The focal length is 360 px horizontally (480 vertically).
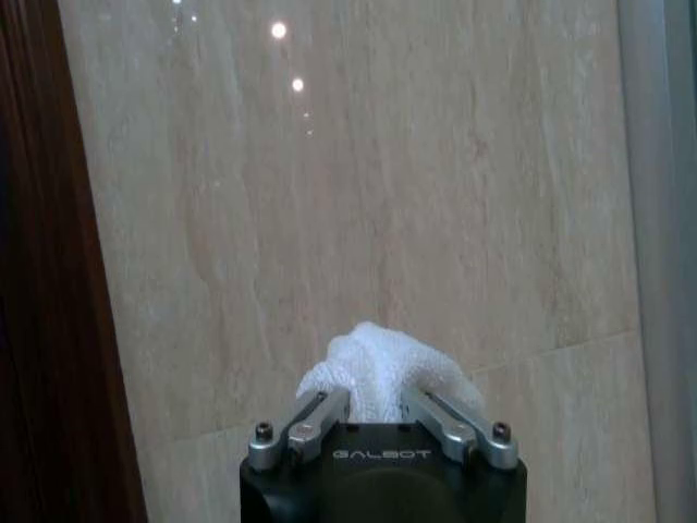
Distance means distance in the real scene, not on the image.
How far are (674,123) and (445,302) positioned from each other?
20.7cm

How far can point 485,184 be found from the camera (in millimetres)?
303

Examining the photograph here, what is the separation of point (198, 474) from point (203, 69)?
0.850 ft

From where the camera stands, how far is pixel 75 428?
0.287m

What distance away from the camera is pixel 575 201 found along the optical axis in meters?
0.305

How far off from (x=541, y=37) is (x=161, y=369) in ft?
1.265

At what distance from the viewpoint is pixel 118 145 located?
0.294m

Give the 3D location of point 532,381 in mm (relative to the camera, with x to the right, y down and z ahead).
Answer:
(157, 75, 312)

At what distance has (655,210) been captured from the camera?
0.298 metres

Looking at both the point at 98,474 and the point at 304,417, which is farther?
the point at 98,474

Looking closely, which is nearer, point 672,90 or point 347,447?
point 347,447

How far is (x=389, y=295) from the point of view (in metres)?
0.306

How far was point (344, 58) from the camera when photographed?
11.61 inches

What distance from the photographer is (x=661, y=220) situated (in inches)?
11.62

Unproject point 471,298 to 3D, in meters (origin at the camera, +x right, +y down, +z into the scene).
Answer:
(0.101, 0.019, 0.307)

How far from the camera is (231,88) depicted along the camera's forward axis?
29.4 cm

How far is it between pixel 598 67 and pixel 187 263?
0.369m

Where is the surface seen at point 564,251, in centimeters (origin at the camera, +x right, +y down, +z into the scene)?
(18.3, -1.1, 30.7)

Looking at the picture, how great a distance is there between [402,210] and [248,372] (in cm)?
16.7

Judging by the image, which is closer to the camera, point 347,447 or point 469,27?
point 347,447

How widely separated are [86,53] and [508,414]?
423mm
